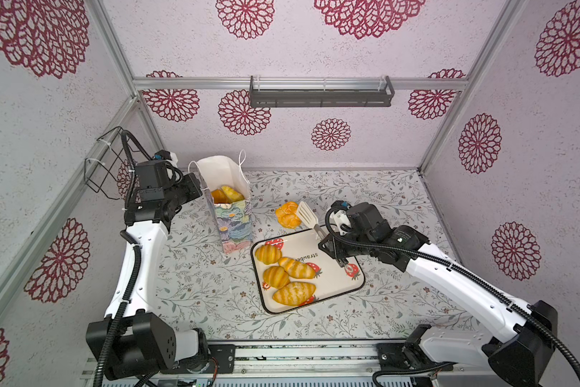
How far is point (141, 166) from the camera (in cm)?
56.2
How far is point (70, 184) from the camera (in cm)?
68.7
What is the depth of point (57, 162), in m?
0.654
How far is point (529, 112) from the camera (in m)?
0.744
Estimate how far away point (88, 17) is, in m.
0.762
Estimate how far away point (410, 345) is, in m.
0.667
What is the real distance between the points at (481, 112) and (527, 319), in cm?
77.0
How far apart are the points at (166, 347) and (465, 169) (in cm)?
110.3
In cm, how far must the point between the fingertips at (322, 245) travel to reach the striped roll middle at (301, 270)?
17.6
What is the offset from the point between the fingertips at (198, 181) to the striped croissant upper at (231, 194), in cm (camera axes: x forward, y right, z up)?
15.9, 6.7, -3.9
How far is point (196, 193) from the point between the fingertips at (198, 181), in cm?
10.9
